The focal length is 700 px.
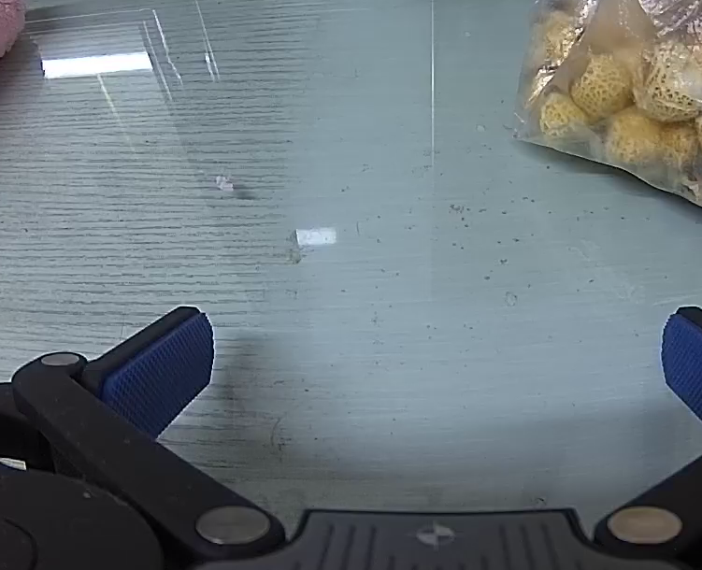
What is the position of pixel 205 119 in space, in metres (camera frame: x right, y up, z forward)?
(-0.051, 0.055, 0.232)

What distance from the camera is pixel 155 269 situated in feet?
0.619

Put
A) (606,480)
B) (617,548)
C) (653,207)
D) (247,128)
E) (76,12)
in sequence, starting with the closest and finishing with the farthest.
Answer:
(617,548) → (606,480) → (653,207) → (247,128) → (76,12)

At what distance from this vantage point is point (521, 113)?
0.207m

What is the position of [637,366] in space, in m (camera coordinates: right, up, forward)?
(0.066, -0.021, 0.154)

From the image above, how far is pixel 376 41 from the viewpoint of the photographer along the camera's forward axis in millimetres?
256

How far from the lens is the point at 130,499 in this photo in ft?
0.218

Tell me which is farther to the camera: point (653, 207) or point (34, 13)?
point (34, 13)

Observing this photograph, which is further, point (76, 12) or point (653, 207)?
point (76, 12)

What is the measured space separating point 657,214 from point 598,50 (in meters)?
0.050

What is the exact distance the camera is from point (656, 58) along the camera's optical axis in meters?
0.158

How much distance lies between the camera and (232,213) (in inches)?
7.89

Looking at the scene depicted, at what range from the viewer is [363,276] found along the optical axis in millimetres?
181

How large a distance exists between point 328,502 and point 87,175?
13.7cm

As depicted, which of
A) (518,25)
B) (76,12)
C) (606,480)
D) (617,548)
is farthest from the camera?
(76,12)

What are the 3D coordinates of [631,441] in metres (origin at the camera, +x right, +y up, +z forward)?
(0.060, -0.036, 0.142)

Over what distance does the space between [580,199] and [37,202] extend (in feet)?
0.557

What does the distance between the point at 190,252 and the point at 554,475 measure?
11.3cm

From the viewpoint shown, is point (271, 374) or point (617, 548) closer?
point (617, 548)

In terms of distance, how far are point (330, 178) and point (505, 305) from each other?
0.225ft

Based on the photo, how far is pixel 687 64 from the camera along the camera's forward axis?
15.3cm

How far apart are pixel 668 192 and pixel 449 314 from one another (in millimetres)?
79

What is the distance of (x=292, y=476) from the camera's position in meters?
0.147
